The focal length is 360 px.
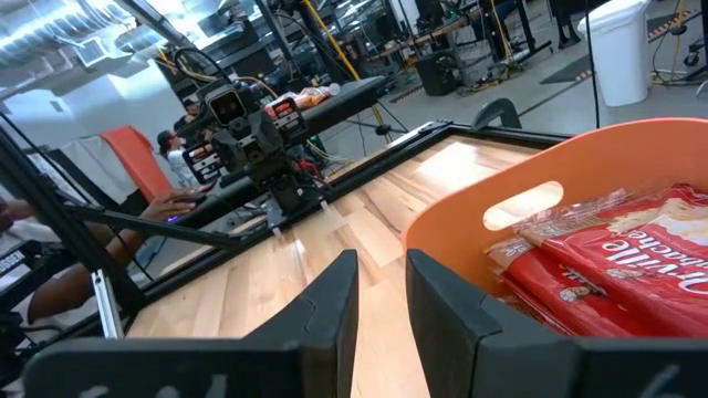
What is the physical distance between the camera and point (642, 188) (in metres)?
0.234

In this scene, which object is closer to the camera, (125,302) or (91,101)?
(125,302)

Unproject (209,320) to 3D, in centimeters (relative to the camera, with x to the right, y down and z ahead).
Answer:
(-20.9, 17.3, 52.1)

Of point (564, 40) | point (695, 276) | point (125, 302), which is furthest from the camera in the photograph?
point (564, 40)

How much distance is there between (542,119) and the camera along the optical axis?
268.0 centimetres

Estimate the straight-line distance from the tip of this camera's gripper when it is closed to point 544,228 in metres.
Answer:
0.158

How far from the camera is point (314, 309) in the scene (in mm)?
68

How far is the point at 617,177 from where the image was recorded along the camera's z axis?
24.3 cm

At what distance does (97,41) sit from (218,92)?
4.974 metres

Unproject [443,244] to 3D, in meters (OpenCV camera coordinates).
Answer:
(0.065, 0.031, 0.258)

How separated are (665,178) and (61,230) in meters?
0.781

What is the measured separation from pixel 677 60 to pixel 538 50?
6.225 ft

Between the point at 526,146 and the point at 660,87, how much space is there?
8.391ft

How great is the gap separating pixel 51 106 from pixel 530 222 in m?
5.490

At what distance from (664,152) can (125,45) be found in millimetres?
5437

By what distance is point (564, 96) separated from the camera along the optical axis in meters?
2.889

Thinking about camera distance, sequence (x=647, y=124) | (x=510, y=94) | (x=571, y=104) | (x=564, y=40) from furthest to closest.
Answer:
(x=564, y=40) > (x=510, y=94) > (x=571, y=104) > (x=647, y=124)

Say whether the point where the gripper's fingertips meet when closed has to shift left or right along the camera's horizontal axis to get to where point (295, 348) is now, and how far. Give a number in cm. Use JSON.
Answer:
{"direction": "left", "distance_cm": 1.6}

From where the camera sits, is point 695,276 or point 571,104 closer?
point 695,276

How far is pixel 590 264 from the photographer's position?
16.9 cm

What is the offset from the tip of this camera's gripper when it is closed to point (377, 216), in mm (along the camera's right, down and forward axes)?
(30, 4, 466)

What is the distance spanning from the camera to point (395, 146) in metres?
0.802

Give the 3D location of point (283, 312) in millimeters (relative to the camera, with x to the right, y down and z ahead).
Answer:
(-13, 21, 67)

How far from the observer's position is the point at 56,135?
4.157 meters

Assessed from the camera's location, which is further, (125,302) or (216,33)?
(216,33)

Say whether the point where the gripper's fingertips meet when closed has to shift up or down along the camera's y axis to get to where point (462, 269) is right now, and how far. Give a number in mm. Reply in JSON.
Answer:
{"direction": "down", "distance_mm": 32}

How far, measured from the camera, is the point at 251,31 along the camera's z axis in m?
4.174
